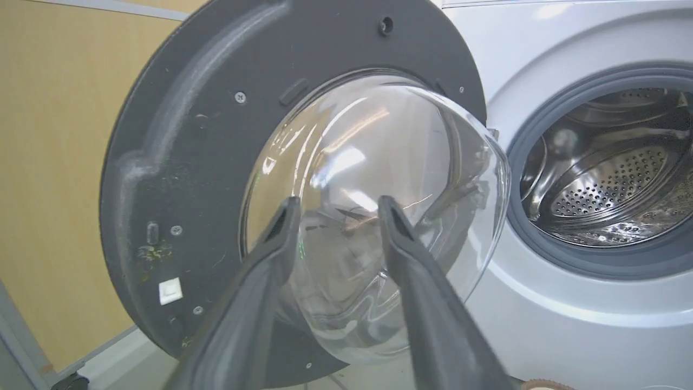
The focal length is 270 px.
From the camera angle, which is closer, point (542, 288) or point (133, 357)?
point (542, 288)

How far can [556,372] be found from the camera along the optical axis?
50.9cm

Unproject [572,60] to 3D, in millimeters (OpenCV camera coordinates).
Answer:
(330, -184, 360)

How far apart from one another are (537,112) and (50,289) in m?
0.867

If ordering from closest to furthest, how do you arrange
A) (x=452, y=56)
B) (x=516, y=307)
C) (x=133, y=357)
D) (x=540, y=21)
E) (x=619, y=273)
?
(x=452, y=56) < (x=540, y=21) < (x=619, y=273) < (x=516, y=307) < (x=133, y=357)

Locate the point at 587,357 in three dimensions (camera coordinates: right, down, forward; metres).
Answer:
(0.466, 0.321, 0.468)

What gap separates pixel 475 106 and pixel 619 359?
0.548 meters

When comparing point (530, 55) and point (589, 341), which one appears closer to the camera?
point (530, 55)

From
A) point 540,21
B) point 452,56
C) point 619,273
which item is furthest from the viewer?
point 619,273

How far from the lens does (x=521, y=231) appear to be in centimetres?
46.9

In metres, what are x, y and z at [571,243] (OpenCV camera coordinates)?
(0.409, 0.098, 0.455)

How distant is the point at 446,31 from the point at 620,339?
0.601m

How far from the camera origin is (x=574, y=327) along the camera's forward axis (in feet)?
1.518

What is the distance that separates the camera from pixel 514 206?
0.456 m

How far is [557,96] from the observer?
0.385m

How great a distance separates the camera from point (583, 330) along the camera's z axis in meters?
0.456

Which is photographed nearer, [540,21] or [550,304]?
[540,21]

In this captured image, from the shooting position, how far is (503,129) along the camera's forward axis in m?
0.431

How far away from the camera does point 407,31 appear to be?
245mm

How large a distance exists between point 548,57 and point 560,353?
0.546 m

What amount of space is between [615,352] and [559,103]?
46.3 cm

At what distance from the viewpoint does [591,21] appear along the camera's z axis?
32.6 centimetres

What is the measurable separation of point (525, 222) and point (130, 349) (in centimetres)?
93.3
